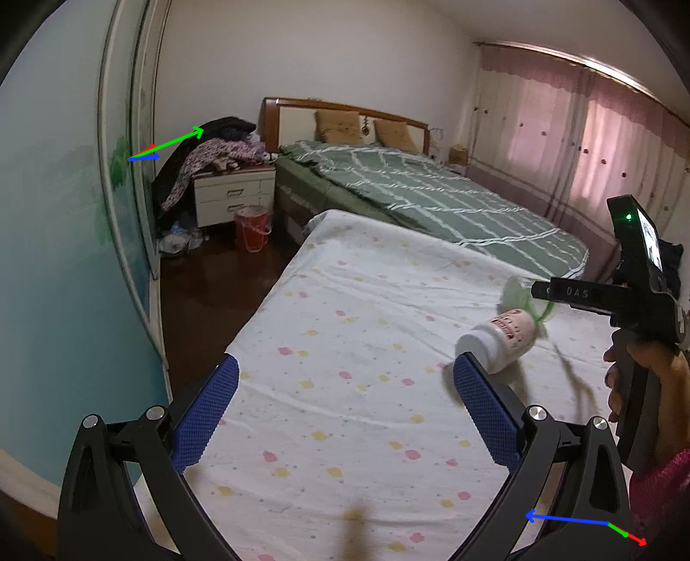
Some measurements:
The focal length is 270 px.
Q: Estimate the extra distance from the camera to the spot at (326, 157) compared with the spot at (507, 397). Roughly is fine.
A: I'd say 165 centimeters.
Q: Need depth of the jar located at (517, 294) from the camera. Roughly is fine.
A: Maybe 27 centimeters.
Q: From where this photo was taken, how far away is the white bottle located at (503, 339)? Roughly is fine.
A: The camera is 19 centimeters from the white bottle located at (503, 339).
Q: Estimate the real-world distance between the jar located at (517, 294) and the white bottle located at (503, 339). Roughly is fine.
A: Straight line: 12 centimeters.
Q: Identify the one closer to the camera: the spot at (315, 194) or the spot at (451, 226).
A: Going with the spot at (451, 226).
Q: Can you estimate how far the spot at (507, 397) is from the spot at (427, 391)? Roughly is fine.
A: About 13 centimeters.
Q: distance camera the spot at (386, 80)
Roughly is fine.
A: Looks like 210 centimeters.
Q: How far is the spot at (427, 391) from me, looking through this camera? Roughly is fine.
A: Maybe 19 centimeters.
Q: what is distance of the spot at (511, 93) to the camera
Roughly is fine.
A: Depth: 210 centimeters.
